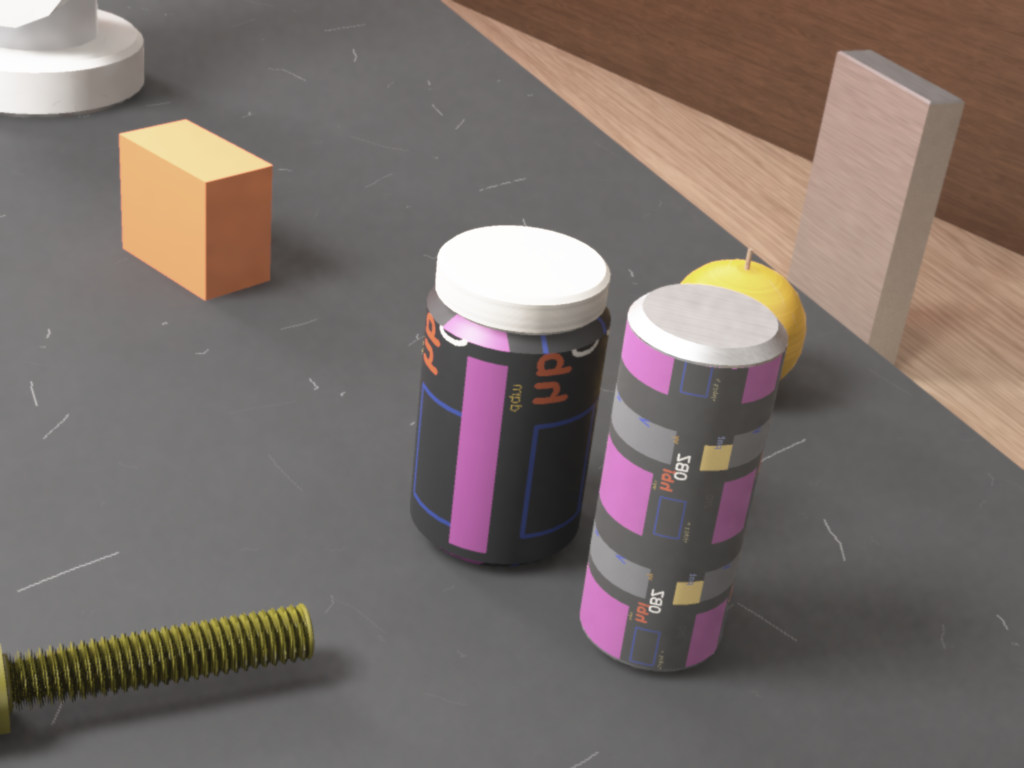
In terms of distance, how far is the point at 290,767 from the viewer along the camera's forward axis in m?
0.471

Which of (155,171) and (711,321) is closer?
(711,321)

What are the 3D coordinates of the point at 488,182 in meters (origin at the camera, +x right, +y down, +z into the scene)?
(-0.015, -0.125, 0.910)

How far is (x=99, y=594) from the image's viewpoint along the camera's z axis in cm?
53.5

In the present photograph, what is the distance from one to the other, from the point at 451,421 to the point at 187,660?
129mm

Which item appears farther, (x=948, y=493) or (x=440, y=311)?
(x=948, y=493)

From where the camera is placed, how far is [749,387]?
0.469 m

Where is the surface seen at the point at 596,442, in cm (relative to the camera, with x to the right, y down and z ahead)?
(3.8, 2.6, 66.0)

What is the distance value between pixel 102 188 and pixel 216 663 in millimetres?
433

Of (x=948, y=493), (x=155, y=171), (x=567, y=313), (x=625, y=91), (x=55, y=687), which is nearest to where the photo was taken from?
(x=55, y=687)

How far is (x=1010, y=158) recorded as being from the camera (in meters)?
3.254

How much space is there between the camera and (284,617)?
50.0cm

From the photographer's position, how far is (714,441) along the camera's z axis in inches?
18.73

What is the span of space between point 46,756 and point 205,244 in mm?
318

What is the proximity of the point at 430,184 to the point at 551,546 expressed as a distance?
0.381 metres

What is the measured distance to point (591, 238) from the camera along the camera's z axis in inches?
33.59

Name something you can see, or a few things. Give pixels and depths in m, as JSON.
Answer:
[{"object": "can", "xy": [679, 473], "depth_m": 0.482}, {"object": "bolt", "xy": [155, 657], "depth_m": 0.480}]

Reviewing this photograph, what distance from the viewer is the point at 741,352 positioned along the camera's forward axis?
1.522 feet
